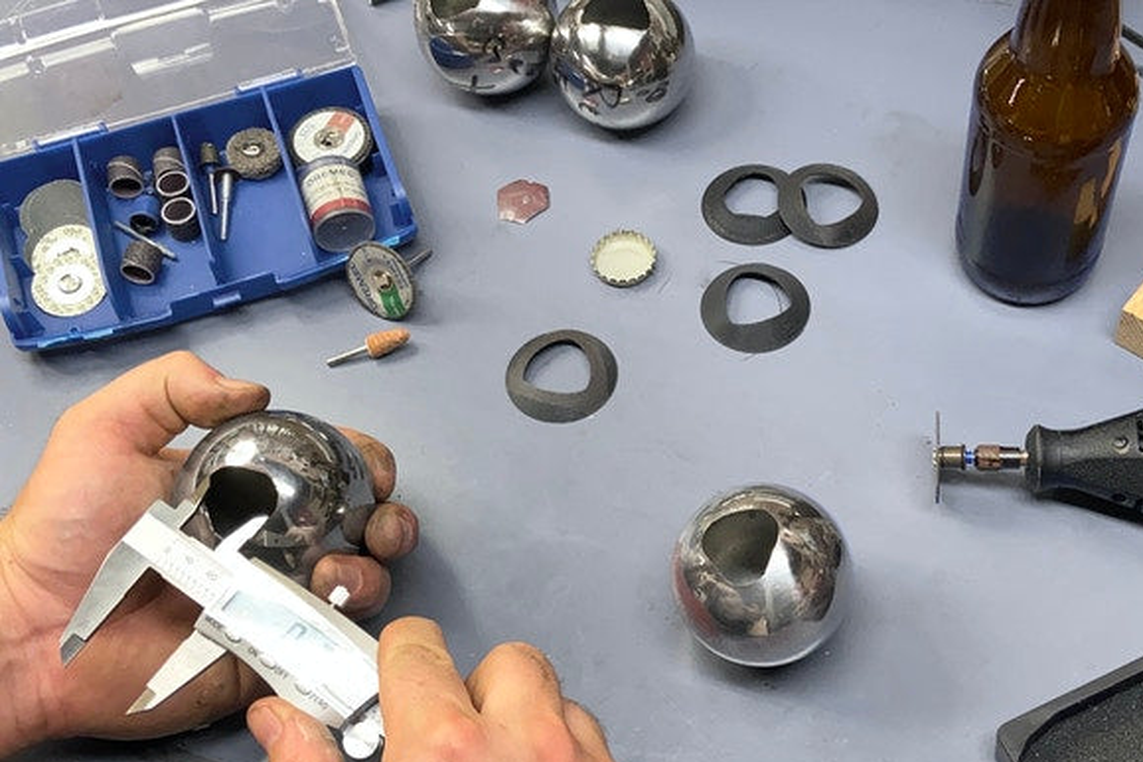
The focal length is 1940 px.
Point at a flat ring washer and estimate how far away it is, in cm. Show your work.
Position in the image: (761, 328)
Edges: (699, 312), (810, 308)
Size in the image = √((810 − 699)² + (312 − 308)²) = 111 px
True size ≈ 5.0 cm
Depth = focal length × true size ÷ size in the image = 1940 × 5.0 ÷ 111 = 87.4 cm
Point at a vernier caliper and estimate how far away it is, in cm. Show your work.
Position in the image: (243, 624)
Edges: (109, 553), (381, 715)
Size in the image = √((381 − 109)² + (715 − 553)²) = 317 px
True size ≈ 11.6 cm
Depth = focal length × true size ÷ size in the image = 1940 × 11.6 ÷ 317 = 71.0 cm
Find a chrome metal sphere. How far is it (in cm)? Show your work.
Position in the image: (279, 488)
Edges: (182, 466), (372, 510)
Size in the image = √((372 − 182)² + (510 − 466)²) = 195 px
True size ≈ 7.6 cm
Depth = focal length × true size ÷ size in the image = 1940 × 7.6 ÷ 195 = 75.6 cm
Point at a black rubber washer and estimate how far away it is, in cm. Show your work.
Position in the image: (561, 399)
Edges: (508, 391), (614, 366)
Size in the image = √((614 − 508)² + (391 − 366)²) = 109 px
True size ≈ 4.9 cm
Depth = focal length × true size ÷ size in the image = 1940 × 4.9 ÷ 109 = 87.2 cm
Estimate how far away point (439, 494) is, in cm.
85.0
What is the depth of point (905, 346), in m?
0.875
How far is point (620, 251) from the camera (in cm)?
91.8
